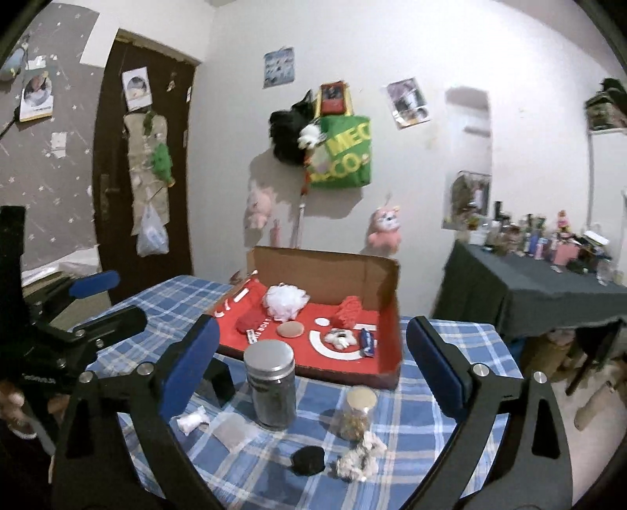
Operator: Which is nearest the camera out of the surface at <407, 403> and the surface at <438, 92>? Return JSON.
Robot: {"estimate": "surface at <407, 403>"}
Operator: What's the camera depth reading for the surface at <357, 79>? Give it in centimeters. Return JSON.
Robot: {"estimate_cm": 113.5}
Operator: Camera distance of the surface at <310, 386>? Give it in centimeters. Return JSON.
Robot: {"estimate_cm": 33.5}
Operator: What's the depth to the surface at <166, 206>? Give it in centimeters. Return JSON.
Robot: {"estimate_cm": 141.5}
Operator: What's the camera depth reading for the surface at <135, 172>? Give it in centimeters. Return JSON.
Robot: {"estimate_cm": 110.4}
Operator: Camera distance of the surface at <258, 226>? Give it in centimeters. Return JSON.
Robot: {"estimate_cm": 142.7}
